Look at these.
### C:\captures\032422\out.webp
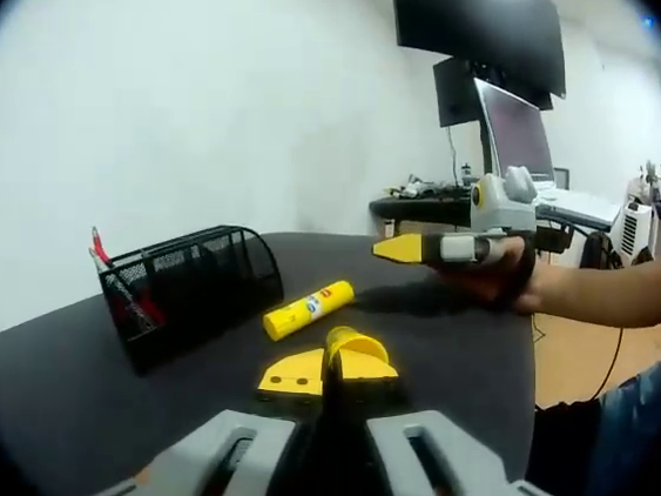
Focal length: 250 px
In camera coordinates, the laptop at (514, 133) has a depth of 16.3 in.
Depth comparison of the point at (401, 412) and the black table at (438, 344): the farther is the black table at (438, 344).
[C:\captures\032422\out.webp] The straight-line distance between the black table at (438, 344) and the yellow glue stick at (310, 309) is 5.5 in.
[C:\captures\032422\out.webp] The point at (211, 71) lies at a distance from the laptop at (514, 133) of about 33.1 in.
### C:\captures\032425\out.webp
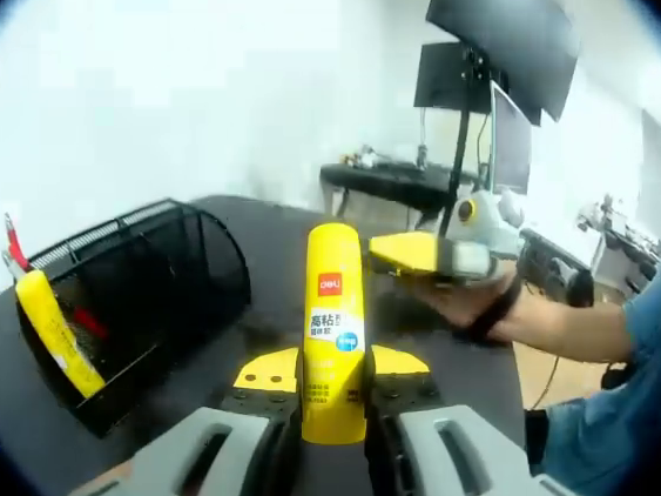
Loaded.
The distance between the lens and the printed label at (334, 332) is 4.3 in.
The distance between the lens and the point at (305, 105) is 35.6 in.
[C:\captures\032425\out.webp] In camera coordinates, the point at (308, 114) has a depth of 37.5 in.
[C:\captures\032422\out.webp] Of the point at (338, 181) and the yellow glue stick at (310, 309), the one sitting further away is the point at (338, 181).
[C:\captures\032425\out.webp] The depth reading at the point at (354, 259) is 5.2 in.
